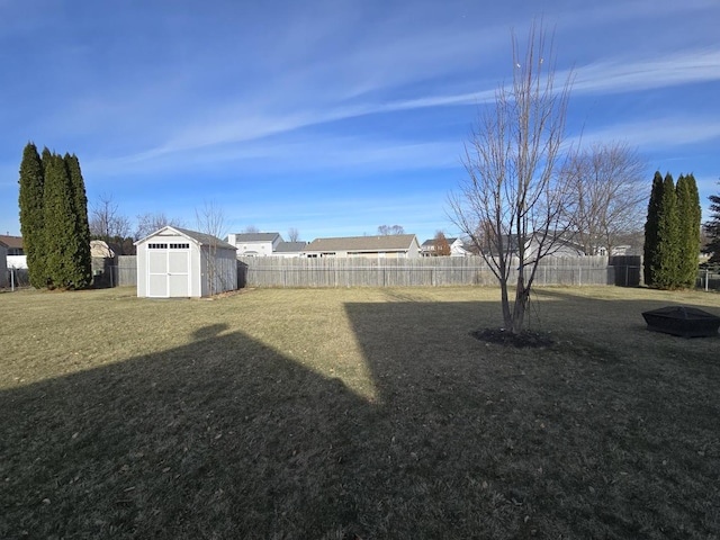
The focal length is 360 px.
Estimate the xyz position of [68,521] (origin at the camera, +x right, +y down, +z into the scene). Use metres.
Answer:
(-1.75, 1.50, 2.15)

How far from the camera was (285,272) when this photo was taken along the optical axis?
19.8 meters

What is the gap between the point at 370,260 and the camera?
19891mm

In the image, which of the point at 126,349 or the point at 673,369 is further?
the point at 126,349

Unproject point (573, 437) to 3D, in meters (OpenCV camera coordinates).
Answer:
(1.79, 1.41, 3.02)

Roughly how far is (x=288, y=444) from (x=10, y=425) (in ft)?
8.67

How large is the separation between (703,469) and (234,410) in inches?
152

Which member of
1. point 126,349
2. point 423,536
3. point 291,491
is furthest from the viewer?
point 126,349

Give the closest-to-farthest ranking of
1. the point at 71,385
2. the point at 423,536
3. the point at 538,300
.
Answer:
1. the point at 423,536
2. the point at 71,385
3. the point at 538,300

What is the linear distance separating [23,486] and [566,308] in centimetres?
1117

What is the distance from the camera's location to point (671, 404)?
11.9ft

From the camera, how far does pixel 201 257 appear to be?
14398mm

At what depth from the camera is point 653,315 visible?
6.78m

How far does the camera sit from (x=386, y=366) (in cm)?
492

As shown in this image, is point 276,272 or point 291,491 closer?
point 291,491

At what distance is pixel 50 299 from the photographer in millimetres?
13172

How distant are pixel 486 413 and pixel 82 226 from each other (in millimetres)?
20050

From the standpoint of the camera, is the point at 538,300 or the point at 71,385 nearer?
the point at 71,385

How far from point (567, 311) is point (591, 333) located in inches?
130

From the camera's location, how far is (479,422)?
3.30m

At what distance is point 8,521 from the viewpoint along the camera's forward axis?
214 centimetres

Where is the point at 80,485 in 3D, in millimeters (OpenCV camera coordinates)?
(-1924, 1483, 2473)

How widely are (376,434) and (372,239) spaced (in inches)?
1509
